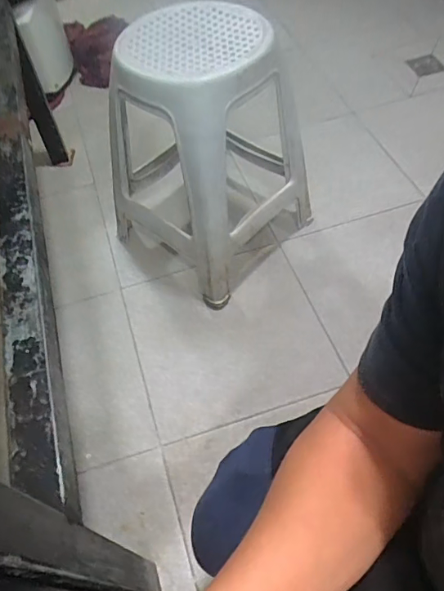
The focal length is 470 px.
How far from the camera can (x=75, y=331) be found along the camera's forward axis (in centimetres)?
105.0

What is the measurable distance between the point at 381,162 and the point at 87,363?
0.964 meters

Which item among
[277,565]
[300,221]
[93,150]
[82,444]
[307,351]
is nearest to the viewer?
[277,565]

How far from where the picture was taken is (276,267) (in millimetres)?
1090

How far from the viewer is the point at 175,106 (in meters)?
0.772

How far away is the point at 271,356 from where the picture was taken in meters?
0.977

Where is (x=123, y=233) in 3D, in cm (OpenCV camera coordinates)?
(-24.2, -15.1, 114.6)

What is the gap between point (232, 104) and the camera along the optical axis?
0.784 m

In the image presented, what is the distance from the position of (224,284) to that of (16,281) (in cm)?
54.1

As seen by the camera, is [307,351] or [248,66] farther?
[307,351]

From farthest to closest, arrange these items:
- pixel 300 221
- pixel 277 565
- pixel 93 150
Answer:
pixel 93 150 → pixel 300 221 → pixel 277 565

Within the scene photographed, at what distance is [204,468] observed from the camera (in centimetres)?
85.5

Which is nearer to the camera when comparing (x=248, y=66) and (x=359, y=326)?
(x=248, y=66)

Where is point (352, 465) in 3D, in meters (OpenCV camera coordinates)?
(0.102, 0.133, 0.361)

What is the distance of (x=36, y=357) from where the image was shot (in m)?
0.501

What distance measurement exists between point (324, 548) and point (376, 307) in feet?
2.490

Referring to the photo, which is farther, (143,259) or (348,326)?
(143,259)

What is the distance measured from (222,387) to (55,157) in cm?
87.7

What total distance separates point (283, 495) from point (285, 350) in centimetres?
63.4

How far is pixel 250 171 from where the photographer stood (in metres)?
1.196

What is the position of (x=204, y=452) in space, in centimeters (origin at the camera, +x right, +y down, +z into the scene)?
(-3.4, 29.7, 86.7)

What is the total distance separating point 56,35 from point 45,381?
146.3 cm

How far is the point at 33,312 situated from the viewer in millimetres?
537
